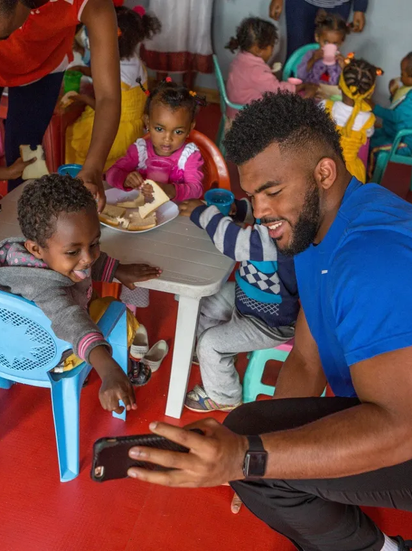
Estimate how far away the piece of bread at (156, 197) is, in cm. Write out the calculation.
Edges: (139, 214), (166, 194)
True span across the line of sight ≈ 13.0 cm
Apparent span = √((166 - 139)² + (214 - 194)²) = 34 px
Focal length ≈ 590 px
Depth = focal length · true span / apparent span = 590 · 13.0 / 34 = 225.6 cm
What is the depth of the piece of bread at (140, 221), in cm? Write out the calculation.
Edges: (126, 218), (156, 218)
True span across the line of sight ≈ 11.3 cm
Apparent span = 156 - 126 = 30 px
Depth = focal length · true span / apparent span = 590 · 11.3 / 30 = 222.2 cm
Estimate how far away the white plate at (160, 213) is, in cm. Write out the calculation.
Edges: (106, 195), (178, 213)
True span across the line of sight ≈ 29.3 cm
Apparent span = √((178 - 106)² + (213 - 195)²) = 74 px
Depth = focal length · true span / apparent span = 590 · 29.3 / 74 = 233.6 cm
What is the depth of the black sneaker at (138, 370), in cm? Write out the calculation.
Edges: (139, 360), (139, 386)
True span across the line of sight ≈ 11.6 cm
Apparent span = 386 - 360 = 26 px
Depth = focal length · true span / apparent span = 590 · 11.6 / 26 = 263.2 cm
